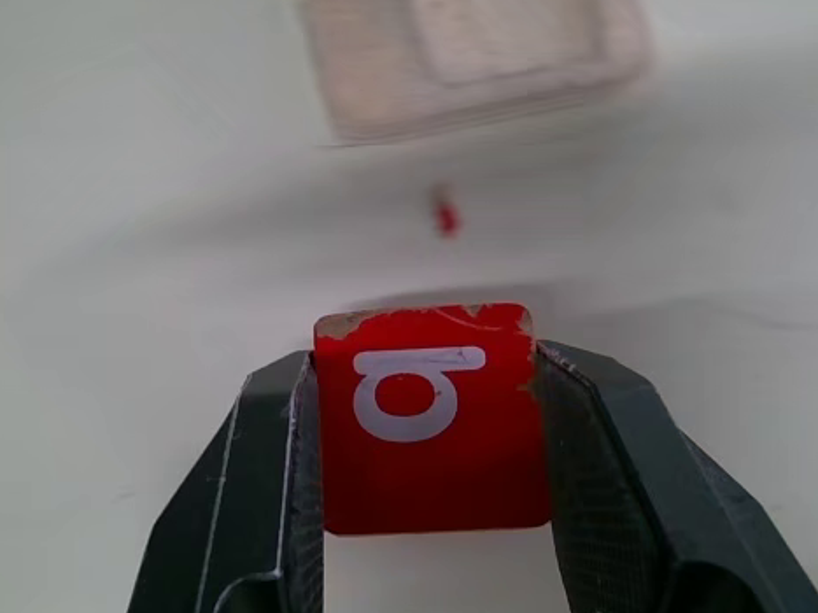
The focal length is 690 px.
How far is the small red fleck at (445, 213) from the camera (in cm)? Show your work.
Physical size ≈ 1.0 cm
Endpoints: (438, 183), (452, 237)
Apparent size = √((452 − 438)² + (237 − 183)²) = 56 px
Depth = focal length × physical size ÷ apparent size = 690 × 1.0 ÷ 56 = 12.3 cm
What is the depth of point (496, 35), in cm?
13.2
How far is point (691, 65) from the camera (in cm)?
13.4
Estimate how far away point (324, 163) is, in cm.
12.8
